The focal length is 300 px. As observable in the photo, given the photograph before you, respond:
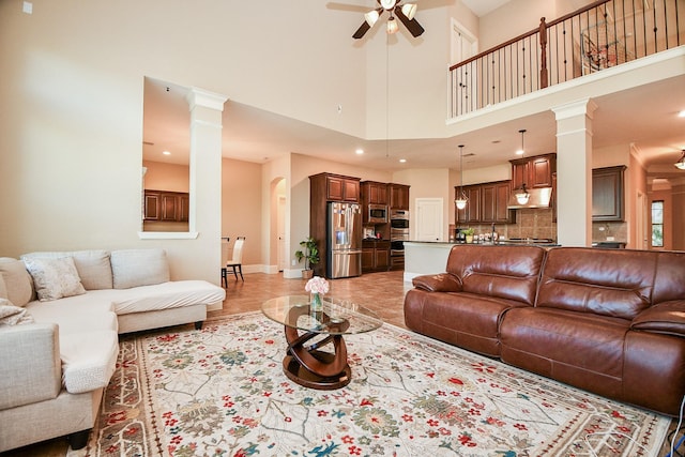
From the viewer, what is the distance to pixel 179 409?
1863mm

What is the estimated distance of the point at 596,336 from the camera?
200cm

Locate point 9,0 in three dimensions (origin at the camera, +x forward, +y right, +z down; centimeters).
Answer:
(322, -356, -244)

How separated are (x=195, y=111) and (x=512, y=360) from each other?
473 centimetres

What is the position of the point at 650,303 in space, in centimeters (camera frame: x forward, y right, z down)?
(227, 232, 57)

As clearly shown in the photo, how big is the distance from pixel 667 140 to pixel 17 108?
10.4 metres

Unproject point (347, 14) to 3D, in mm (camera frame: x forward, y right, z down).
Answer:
(6125, 98, -4357)

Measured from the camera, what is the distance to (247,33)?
4.75 m

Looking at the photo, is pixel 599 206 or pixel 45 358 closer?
pixel 45 358

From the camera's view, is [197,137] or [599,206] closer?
[197,137]

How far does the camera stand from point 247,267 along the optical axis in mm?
8344

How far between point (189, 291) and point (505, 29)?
28.3 ft

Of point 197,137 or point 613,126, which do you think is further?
point 613,126

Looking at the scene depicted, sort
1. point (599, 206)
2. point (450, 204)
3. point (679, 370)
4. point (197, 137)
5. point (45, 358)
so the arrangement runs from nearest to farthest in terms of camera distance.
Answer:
1. point (45, 358)
2. point (679, 370)
3. point (197, 137)
4. point (599, 206)
5. point (450, 204)

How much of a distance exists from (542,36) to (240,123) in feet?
17.5

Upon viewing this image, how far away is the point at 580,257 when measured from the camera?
274cm

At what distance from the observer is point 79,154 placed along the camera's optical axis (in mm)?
3512

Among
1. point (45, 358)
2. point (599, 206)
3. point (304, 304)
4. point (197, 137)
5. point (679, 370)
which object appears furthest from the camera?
point (599, 206)

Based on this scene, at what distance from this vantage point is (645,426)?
1726 mm

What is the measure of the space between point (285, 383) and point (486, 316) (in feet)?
5.75

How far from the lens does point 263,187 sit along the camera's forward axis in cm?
864

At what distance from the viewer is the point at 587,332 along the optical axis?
2.05m

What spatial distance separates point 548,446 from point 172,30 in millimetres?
5666
